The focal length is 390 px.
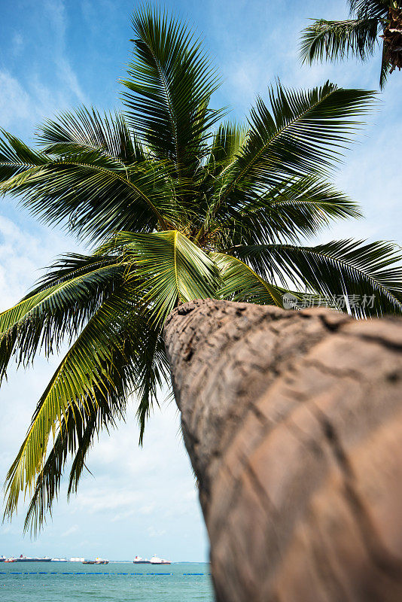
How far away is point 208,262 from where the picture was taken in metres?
3.74

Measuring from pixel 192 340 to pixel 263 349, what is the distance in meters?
0.69

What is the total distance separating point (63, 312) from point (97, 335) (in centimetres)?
86

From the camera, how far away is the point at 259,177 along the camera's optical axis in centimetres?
553

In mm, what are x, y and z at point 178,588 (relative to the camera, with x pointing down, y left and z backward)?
(45341, 3615, -61875)

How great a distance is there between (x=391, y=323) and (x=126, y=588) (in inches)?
2933

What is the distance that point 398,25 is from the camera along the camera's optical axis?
20.5 feet

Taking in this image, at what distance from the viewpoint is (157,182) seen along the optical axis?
4977 millimetres

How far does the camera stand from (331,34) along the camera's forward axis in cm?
1015

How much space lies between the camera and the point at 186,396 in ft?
3.82

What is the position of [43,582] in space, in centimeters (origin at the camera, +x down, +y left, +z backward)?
(5487, 3078, -7669)

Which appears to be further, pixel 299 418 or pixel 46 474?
pixel 46 474

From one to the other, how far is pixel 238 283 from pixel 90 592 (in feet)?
203

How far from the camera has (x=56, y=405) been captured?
3.94m

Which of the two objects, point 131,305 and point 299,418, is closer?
point 299,418

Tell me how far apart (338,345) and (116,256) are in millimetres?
5316

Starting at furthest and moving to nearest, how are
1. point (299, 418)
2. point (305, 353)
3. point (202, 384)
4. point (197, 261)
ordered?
1. point (197, 261)
2. point (202, 384)
3. point (305, 353)
4. point (299, 418)

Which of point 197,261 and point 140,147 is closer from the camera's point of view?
point 197,261

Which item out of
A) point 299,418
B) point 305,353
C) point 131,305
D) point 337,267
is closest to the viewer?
point 299,418

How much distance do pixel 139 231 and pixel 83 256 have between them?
84 centimetres

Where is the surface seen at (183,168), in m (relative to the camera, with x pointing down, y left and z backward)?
(-1.94, 0.26, -5.73)

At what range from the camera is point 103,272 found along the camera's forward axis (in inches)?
199

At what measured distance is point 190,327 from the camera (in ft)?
5.30
